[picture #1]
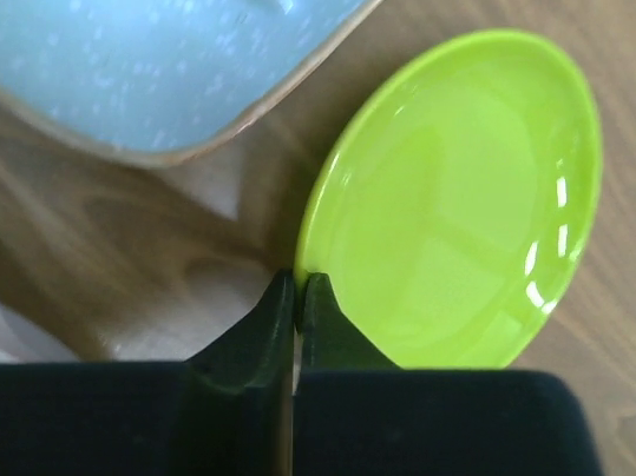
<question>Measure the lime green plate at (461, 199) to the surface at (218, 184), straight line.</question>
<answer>About 0.100 metres.</answer>
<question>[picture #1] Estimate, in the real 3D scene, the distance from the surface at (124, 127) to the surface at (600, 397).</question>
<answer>About 0.305 metres.</answer>
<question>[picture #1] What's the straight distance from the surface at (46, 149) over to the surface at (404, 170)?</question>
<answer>About 0.118 metres.</answer>
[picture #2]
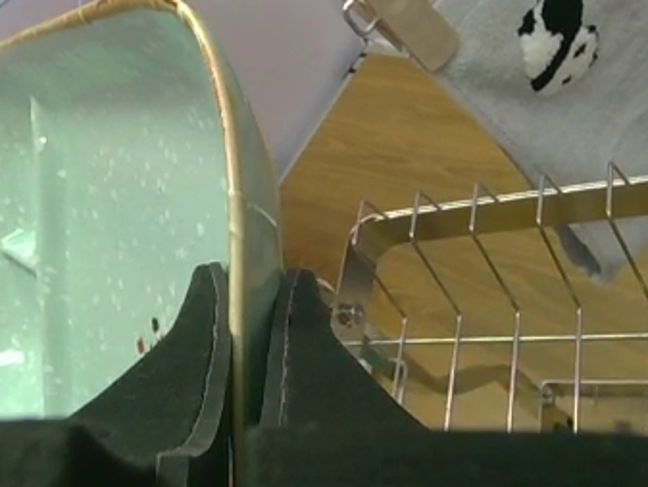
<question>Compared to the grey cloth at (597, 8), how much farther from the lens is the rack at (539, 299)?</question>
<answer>About 0.367 metres.</answer>
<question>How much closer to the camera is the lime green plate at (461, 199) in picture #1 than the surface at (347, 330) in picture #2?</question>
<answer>0.186 metres.</answer>
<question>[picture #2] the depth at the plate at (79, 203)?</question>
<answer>About 0.244 metres.</answer>
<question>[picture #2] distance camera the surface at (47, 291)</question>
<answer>About 0.253 metres.</answer>
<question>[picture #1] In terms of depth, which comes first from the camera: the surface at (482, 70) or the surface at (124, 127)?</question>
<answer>The surface at (124, 127).</answer>
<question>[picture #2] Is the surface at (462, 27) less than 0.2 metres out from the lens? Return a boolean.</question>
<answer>False</answer>
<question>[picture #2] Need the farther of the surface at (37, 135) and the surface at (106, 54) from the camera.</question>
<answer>The surface at (37, 135).</answer>
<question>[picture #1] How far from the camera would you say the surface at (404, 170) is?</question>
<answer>About 0.174 metres.</answer>
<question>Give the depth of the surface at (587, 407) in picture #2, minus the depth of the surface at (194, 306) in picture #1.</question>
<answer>0.502 metres.</answer>
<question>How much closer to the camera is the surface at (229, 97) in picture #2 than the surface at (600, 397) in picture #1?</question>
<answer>0.147 metres.</answer>
